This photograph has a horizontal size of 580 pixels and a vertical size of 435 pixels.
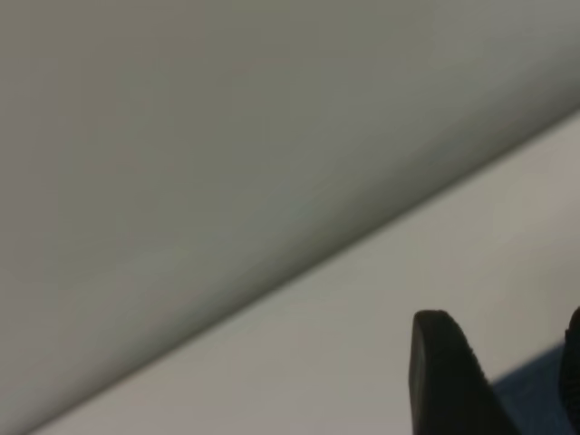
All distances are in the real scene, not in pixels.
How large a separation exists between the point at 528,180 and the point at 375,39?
0.20 metres

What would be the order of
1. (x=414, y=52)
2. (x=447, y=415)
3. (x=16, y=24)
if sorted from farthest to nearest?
(x=414, y=52), (x=16, y=24), (x=447, y=415)

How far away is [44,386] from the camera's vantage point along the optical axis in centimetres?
56.5

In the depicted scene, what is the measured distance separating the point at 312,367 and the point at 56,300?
23.2cm

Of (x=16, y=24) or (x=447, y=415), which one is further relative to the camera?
(x=16, y=24)

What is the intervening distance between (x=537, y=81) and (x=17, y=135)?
0.44m

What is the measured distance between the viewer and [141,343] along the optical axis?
575mm

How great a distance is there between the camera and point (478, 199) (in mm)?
510

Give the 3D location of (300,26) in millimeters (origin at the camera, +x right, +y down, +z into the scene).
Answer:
(3, -139, 392)

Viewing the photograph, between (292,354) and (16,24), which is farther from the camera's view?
(292,354)

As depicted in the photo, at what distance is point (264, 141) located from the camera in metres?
0.45

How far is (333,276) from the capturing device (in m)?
0.51

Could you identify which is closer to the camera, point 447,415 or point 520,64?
point 447,415

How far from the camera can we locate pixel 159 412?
484 mm

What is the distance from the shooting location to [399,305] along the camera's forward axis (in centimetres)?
47.4

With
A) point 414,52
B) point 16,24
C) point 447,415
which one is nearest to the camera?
point 447,415

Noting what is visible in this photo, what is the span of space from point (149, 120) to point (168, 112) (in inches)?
0.56

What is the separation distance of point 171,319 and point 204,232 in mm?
120

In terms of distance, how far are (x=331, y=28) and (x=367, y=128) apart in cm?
10.8

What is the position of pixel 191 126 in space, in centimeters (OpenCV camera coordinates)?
(-7.8, -7.3, 41.7)

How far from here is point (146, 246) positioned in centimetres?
48.6

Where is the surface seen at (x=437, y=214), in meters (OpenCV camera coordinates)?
(0.131, -0.009, 0.515)

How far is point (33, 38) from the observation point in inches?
13.15
